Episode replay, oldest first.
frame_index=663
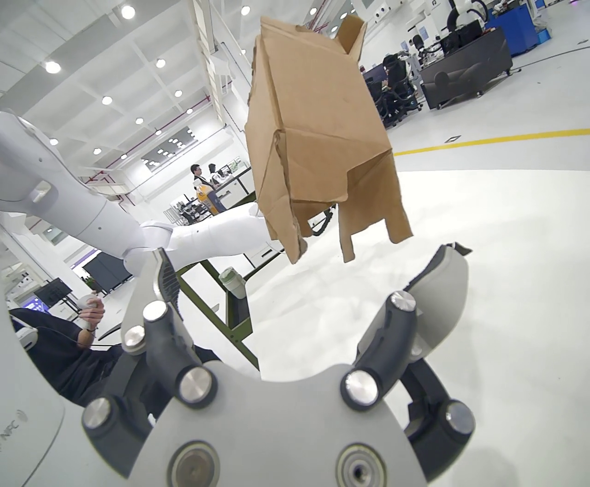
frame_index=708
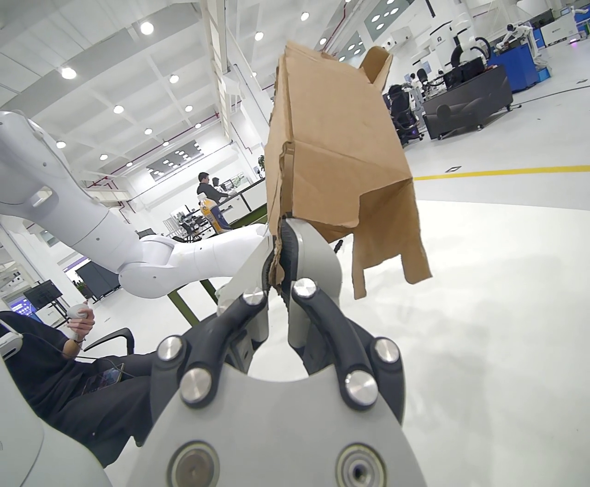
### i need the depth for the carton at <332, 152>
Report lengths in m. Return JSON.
{"answer_m": 0.13}

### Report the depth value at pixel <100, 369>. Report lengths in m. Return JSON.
{"answer_m": 0.73}

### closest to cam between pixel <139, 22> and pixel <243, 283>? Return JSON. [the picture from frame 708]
{"answer": "pixel <243, 283>"}

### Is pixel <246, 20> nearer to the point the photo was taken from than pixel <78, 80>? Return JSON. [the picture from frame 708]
{"answer": false}

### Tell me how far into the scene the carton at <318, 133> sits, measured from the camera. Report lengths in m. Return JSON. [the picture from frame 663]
{"answer_m": 0.13}

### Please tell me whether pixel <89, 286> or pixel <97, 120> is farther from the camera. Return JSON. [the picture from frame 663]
{"answer": "pixel <97, 120>"}

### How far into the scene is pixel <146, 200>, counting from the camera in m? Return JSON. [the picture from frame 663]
{"answer_m": 5.44}

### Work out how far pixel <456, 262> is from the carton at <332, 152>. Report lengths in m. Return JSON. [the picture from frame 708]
{"answer_m": 0.37}

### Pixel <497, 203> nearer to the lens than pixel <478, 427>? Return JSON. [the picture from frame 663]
{"answer": false}

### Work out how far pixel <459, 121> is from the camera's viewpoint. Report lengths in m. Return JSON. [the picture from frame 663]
{"answer_m": 2.53}

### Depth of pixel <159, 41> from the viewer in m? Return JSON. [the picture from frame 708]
{"answer_m": 3.62}

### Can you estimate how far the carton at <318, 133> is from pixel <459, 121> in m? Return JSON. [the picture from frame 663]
{"answer_m": 3.44}

